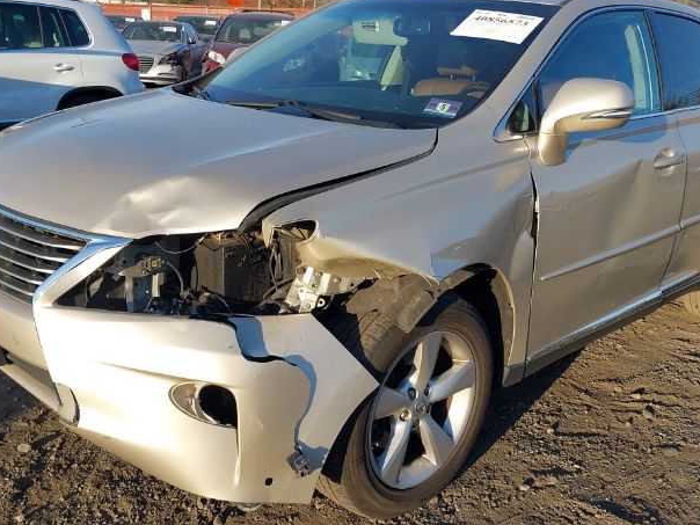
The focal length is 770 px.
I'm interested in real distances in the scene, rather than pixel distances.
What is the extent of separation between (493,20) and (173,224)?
1.83 meters

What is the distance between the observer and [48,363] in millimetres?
2285

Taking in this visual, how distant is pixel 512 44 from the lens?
10.4ft

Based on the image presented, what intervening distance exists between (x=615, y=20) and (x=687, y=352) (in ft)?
6.63

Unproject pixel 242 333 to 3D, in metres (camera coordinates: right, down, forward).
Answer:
(-0.31, 0.20, 2.18)

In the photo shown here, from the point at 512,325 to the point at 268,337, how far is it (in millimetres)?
1152

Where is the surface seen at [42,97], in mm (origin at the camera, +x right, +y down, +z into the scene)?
(-3131, -1674, 7772)

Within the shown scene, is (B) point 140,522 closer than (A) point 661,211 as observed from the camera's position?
Yes

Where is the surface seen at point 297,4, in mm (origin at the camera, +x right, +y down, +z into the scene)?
(-3629, -17779, 52664)

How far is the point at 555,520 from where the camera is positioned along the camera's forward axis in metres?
2.88

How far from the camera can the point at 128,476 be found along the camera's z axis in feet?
9.64

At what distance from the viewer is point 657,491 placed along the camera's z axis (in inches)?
122

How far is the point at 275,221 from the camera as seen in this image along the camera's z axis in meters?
2.25

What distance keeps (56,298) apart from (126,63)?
6.88 metres

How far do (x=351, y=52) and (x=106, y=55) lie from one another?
5624mm

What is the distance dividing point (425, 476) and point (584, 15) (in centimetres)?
209

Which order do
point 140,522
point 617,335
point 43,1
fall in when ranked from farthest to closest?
point 43,1 > point 617,335 > point 140,522

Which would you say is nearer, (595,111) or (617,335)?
(595,111)

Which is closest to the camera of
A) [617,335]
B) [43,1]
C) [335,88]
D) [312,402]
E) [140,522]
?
[312,402]

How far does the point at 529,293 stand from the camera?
2960mm

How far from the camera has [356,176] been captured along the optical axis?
2.46m

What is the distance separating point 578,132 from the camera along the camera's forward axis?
9.93 feet
